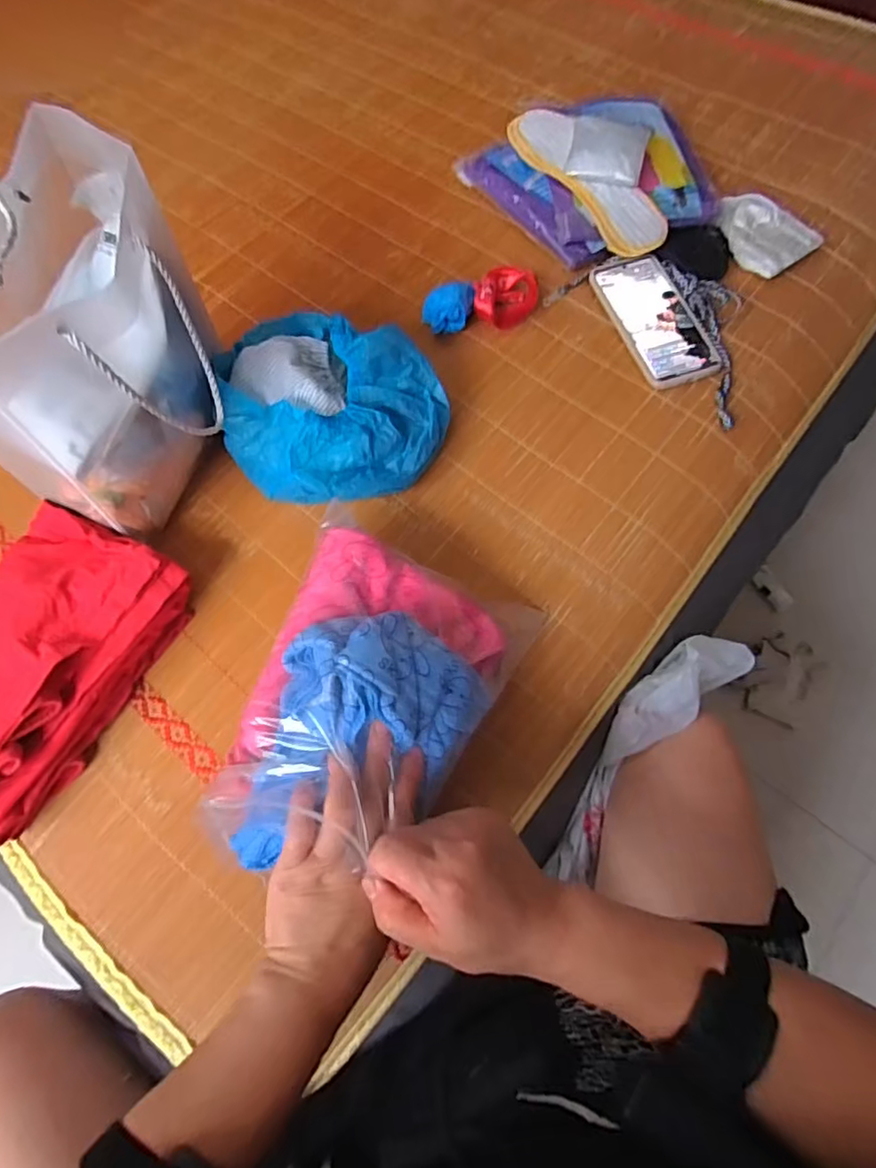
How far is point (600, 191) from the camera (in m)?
0.642
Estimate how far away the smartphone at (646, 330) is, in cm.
63.2
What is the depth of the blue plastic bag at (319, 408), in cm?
55.2
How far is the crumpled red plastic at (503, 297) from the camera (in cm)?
63.7
